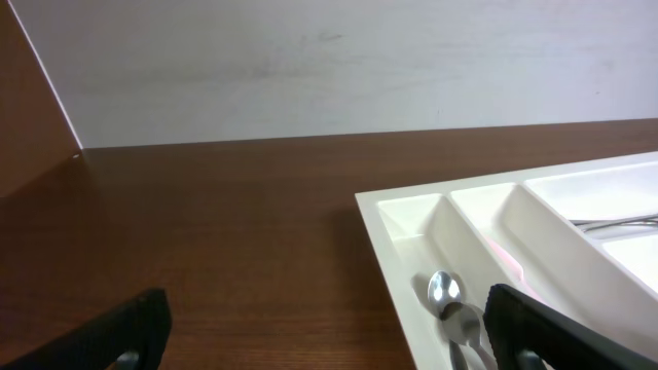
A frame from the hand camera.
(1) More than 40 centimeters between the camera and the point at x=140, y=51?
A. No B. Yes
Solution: B
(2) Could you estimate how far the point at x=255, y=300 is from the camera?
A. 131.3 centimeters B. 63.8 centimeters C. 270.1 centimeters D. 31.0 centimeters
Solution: D
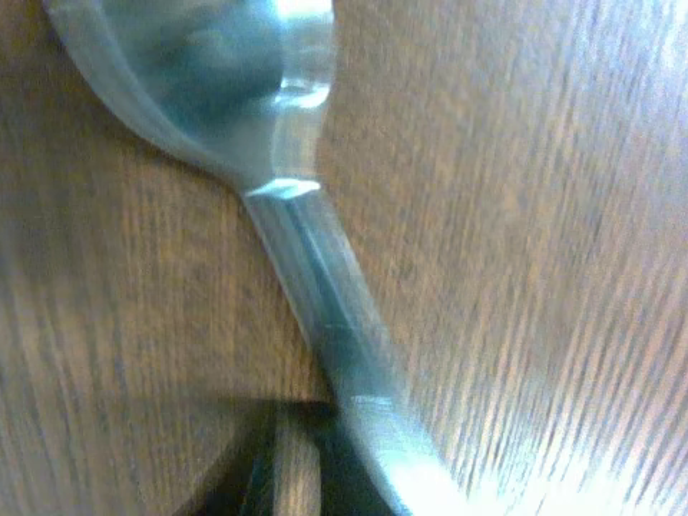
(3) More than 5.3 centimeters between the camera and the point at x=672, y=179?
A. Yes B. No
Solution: A
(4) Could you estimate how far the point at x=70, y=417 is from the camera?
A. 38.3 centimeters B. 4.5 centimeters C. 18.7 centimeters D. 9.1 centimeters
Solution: D
